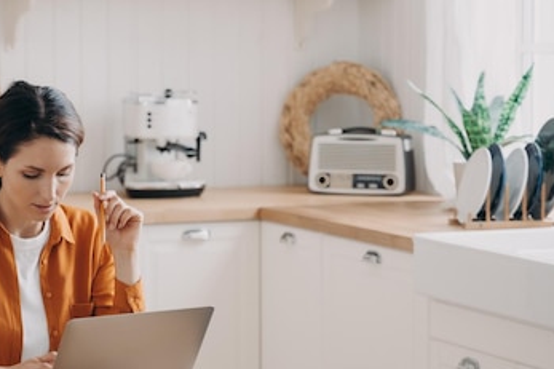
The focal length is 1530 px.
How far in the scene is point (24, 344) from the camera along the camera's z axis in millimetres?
2817

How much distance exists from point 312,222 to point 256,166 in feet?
2.90

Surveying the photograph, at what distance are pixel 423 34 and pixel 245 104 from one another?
0.64 meters

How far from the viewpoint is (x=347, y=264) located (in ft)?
13.3

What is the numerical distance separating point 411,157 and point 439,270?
1222 millimetres

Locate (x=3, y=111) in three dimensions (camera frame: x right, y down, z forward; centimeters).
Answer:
(-50, -14, 279)

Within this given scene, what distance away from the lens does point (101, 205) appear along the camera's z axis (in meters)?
2.85

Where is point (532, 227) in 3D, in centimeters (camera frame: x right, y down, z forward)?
(64, 11, 391)

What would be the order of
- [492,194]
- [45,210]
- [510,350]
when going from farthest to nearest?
[492,194] > [510,350] > [45,210]

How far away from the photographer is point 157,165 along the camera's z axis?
15.1ft

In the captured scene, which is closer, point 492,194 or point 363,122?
point 492,194

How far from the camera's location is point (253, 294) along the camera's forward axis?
4.50 meters

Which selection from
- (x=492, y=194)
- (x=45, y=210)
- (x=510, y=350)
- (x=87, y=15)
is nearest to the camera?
(x=45, y=210)

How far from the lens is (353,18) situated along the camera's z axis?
514 cm

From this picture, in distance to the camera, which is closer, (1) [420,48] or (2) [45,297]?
(2) [45,297]

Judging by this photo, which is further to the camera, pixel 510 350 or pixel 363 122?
pixel 363 122

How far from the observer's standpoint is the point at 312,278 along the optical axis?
4.23 metres

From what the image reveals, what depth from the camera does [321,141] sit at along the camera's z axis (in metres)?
4.77

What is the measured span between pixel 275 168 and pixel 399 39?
592mm

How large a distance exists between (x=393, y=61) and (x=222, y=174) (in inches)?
26.1

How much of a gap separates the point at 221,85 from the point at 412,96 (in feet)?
2.05

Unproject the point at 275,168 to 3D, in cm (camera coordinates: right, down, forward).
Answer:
(-1, -5, 507)

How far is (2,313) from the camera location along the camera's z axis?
280 cm
